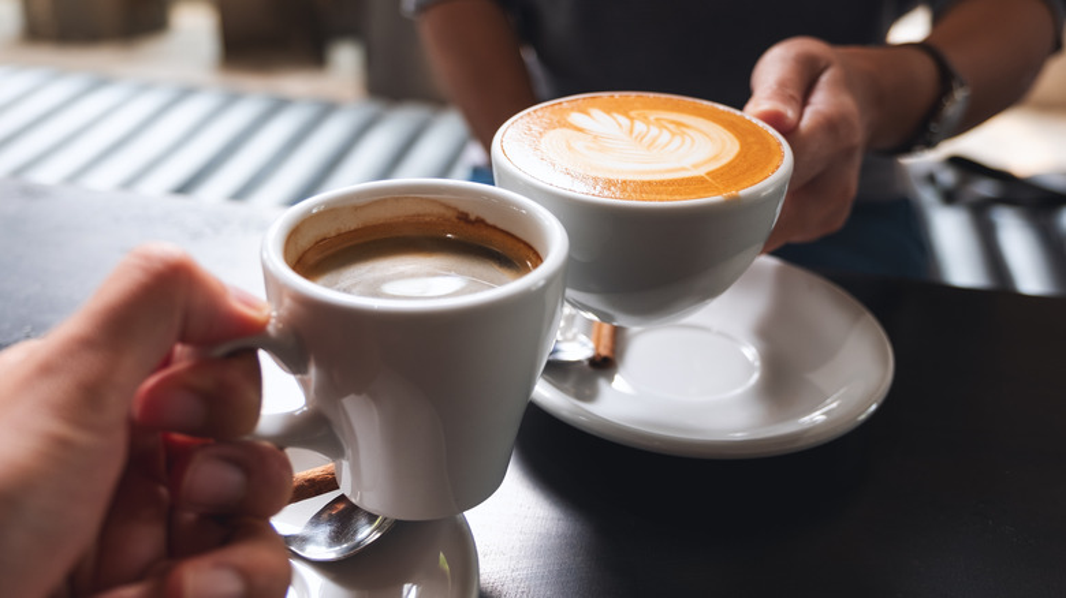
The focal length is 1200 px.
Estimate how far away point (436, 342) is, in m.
0.307
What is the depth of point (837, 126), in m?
0.508
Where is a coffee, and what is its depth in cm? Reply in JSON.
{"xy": [640, 148], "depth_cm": 45.3}
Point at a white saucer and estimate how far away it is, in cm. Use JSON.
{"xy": [735, 372], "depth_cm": 48.9}
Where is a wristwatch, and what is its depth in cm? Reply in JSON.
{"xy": [943, 105], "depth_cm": 65.3}
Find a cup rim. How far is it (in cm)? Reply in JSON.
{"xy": [420, 190], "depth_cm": 36.1}
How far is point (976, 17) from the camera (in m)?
0.713
